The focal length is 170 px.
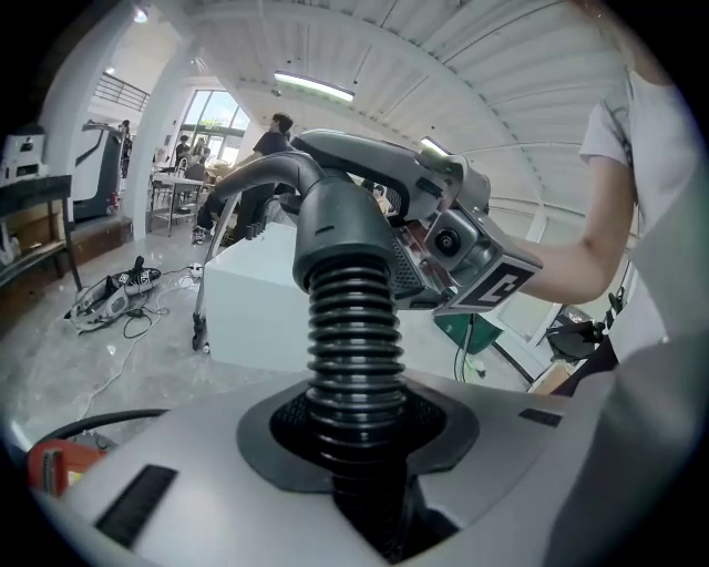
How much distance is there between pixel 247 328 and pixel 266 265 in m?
0.311

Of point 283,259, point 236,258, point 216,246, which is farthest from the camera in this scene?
point 283,259

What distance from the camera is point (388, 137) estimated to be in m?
2.625

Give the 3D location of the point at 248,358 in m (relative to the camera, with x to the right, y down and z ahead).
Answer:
(-0.564, 0.389, 0.779)

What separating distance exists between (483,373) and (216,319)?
2.477 metres

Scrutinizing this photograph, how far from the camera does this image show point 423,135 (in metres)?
2.330

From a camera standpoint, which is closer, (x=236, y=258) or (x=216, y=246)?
(x=216, y=246)

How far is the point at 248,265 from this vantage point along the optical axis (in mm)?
671

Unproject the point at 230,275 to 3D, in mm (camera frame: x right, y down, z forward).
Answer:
(-479, -43, 572)

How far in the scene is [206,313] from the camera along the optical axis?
24.09 inches

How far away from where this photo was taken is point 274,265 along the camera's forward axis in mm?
782

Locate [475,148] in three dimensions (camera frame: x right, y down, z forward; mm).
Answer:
(2026, -2283, 1945)

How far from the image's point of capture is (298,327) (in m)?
0.764

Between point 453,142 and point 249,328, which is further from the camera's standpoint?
point 453,142

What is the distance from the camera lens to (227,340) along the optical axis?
2.290ft

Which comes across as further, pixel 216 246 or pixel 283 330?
pixel 283 330

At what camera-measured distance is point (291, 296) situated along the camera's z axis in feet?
2.226

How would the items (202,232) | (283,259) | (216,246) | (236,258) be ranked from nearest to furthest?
1. (216,246)
2. (236,258)
3. (283,259)
4. (202,232)

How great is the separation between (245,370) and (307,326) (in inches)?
18.45

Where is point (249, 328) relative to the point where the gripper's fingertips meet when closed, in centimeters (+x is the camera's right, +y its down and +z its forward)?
(-49.1, 14.3, 58.9)

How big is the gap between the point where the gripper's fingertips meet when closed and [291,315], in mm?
680

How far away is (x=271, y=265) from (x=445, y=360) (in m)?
1.872

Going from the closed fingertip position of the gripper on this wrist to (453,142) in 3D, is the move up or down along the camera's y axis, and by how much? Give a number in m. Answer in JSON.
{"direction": "up", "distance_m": 2.534}

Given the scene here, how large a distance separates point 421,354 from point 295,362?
1.256 meters

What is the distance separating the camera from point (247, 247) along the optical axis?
2.773 ft

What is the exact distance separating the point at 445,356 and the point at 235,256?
2.111 m
